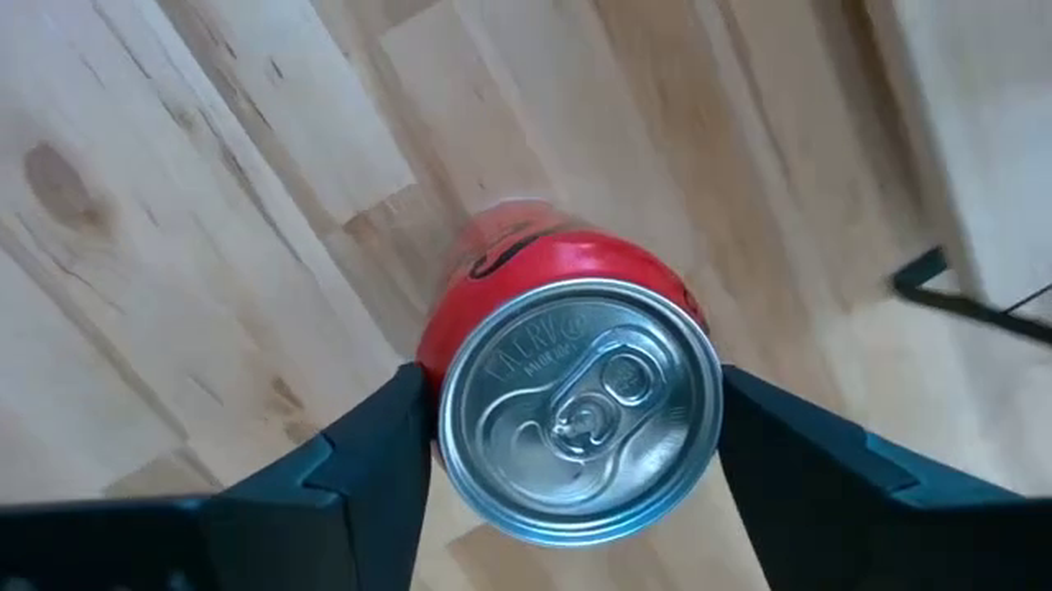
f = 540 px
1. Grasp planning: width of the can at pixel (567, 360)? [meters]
approx. 0.062 m
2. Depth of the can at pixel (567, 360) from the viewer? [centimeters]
approx. 9.9 cm
